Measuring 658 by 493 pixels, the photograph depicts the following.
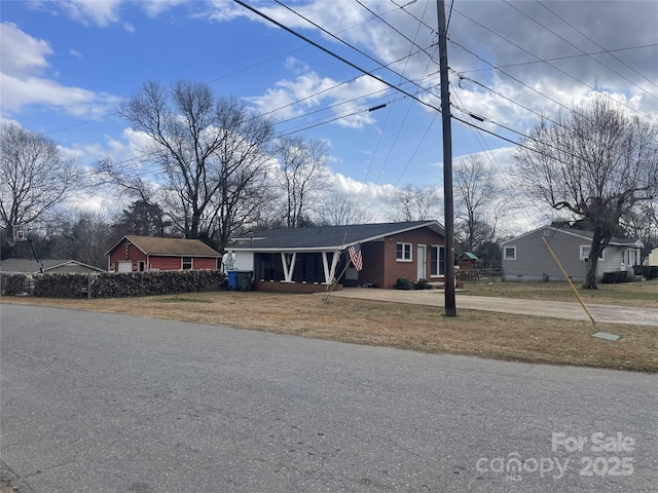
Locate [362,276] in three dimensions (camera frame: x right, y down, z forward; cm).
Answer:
(178, 162, 2634)

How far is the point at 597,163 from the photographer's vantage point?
86.3 feet

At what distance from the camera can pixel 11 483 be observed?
3863 mm

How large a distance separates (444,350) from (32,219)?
54.0 meters

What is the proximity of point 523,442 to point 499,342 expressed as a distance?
583 cm

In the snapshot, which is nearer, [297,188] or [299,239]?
[299,239]

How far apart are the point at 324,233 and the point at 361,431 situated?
2486 centimetres

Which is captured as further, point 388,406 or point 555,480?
point 388,406

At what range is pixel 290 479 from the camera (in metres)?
3.72

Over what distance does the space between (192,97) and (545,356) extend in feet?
148

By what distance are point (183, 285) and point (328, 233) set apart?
8.63 meters

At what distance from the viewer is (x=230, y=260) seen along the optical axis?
3147 cm

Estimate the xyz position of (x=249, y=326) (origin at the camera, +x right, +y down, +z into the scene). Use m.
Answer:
(-1.99, 1.99, 12.34)

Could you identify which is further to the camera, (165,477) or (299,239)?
(299,239)

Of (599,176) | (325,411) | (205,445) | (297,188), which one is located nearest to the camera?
(205,445)

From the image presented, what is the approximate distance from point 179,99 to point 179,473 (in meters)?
47.9

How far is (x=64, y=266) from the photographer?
4306 centimetres

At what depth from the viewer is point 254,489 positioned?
3.56 m

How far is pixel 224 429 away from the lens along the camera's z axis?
4.76m

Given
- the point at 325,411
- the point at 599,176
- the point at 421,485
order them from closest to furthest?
the point at 421,485
the point at 325,411
the point at 599,176

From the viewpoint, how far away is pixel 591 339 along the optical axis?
10133mm

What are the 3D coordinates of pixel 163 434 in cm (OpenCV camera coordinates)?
(-156, 179, 468)

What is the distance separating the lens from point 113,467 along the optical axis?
4.00 m
